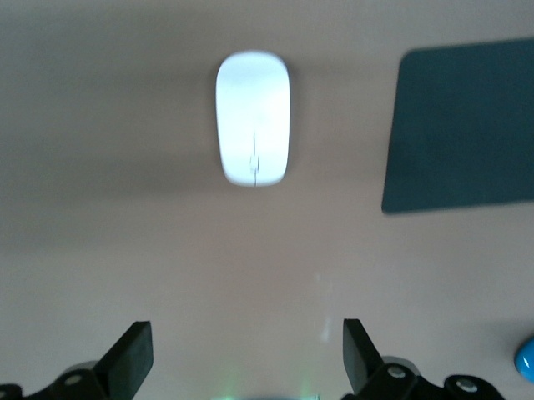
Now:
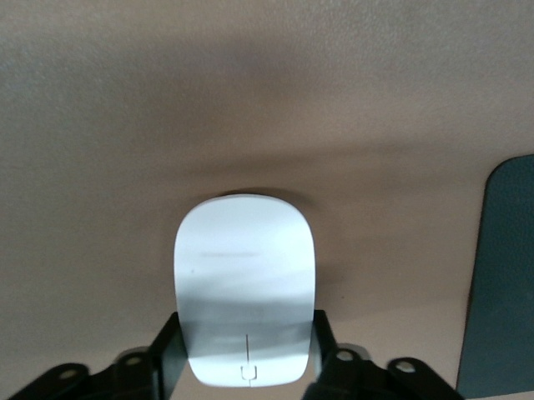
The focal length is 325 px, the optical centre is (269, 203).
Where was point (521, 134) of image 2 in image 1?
[419, 29]
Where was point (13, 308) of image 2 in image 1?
[130, 116]
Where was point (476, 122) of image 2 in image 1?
[396, 19]
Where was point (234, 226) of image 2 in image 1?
[265, 65]
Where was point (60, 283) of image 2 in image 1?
[160, 101]
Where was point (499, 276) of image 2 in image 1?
[408, 122]
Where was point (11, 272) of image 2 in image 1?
[134, 91]
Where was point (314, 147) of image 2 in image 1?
[310, 26]
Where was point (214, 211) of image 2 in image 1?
[255, 56]
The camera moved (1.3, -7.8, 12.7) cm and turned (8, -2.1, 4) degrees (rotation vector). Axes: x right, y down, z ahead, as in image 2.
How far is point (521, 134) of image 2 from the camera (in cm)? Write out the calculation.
In image 1: (419, 29)
Lens distortion: small
Corrected for the turn = (419, 29) rotated by (-8, 2.1, -4) degrees = (413, 72)
Parallax in x = 413 - 521 = -108 px
Pixels from centre = 413 - 269 = 144 px
Depth = (focal length * move right - pixels from centre * move ahead) / parallax = (325 * 1.3 - 144 * 12.7) / (-108) = (422.5 - 1828.8) / (-108) = -1406.3 / (-108) = 13.0 cm
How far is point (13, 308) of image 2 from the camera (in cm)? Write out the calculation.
In image 1: (130, 116)
Lens distortion: small
Corrected for the turn = (130, 116) rotated by (-8, 2.1, -4) degrees = (143, 173)
Parallax in y = 173 - 308 = -135 px
Pixels from centre = 173 - 203 = -30 px
Depth = (focal length * move down - pixels from centre * move ahead) / parallax = (325 * (-7.8) - (-30) * 12.7) / (-135) = (-2535 - (-381)) / (-135) = -2154 / (-135) = 16.0 cm
